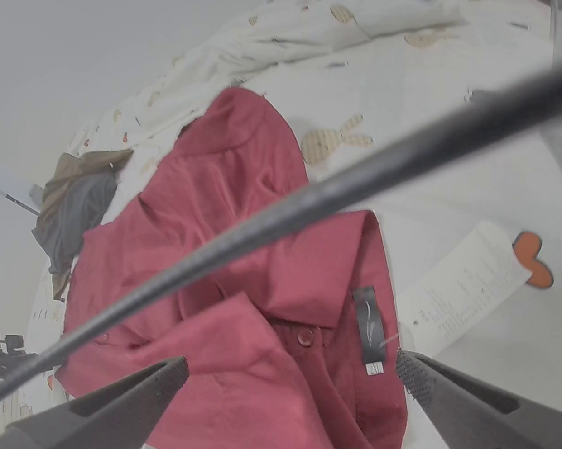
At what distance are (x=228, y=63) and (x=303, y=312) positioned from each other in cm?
53.3

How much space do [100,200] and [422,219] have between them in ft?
2.328

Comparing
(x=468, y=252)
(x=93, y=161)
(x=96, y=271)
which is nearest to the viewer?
(x=468, y=252)

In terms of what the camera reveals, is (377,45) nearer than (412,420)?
No

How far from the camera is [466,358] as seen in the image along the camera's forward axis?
106mm

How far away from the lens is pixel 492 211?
13.7 cm

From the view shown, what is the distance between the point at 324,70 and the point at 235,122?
0.193 metres

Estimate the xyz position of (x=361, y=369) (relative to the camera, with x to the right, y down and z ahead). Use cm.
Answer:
(5.2, 9.3, 13.0)

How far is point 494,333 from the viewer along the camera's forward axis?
10.4 centimetres

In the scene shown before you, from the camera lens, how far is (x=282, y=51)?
39.7 centimetres

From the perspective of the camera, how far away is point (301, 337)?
0.148 meters

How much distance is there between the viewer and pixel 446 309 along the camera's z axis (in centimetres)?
12.6

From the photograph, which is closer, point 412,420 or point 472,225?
point 412,420

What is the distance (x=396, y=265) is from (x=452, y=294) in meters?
0.045

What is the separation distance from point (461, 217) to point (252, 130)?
0.221m

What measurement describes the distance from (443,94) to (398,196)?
15.1cm

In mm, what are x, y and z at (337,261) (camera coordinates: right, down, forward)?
(40, 26, 161)

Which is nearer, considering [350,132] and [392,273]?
[392,273]

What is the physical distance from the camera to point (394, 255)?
0.531 feet

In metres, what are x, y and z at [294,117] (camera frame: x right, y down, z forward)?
(0.018, -0.147, 0.309)

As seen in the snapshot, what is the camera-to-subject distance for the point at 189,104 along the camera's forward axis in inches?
21.56

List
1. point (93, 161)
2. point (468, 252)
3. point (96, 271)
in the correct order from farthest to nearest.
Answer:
point (93, 161)
point (96, 271)
point (468, 252)

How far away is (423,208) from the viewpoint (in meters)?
0.167
